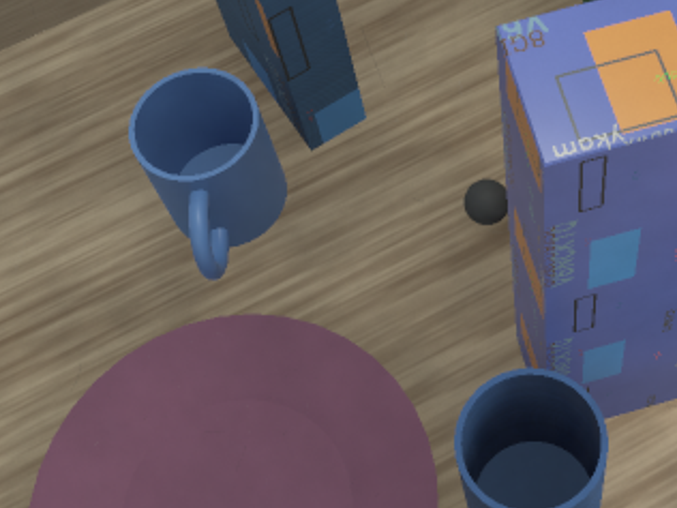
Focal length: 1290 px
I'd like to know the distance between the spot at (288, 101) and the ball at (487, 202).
I get 12.7 centimetres.
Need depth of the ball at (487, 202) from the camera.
Around 70.0 centimetres.
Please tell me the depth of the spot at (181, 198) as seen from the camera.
Looks like 68.7 centimetres.
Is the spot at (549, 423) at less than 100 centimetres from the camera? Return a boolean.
true
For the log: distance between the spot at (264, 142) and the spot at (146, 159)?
Roughly 6.4 centimetres in a straight line.
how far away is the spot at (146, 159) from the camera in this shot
The camera is 70.1 centimetres from the spot at (146, 159).
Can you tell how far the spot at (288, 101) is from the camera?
72.9 centimetres, roughly.
